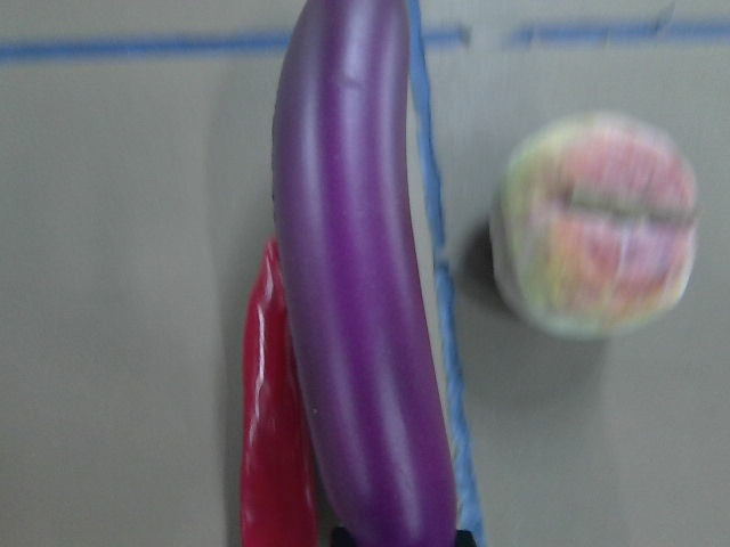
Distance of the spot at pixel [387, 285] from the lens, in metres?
0.146
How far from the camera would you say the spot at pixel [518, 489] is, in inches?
10.6
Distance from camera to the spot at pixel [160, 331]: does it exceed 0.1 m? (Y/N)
Y
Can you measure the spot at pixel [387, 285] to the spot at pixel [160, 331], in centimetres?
16.4
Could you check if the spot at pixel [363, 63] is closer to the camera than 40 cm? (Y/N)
Y
